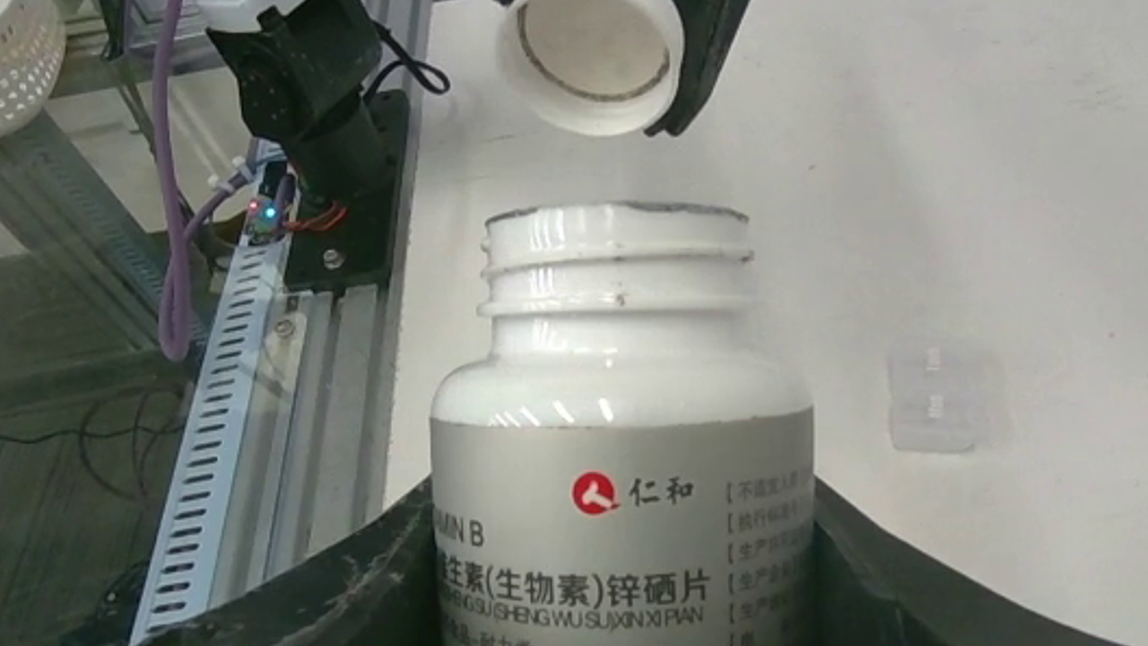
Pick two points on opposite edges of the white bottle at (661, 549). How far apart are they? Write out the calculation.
Physical span ≈ 4.6 cm
Endpoints: (438, 549), (807, 549)
Span in the image = 807 - 438 = 369 px
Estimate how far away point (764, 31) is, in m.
0.656
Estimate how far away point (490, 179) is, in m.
0.591
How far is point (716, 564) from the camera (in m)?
0.093
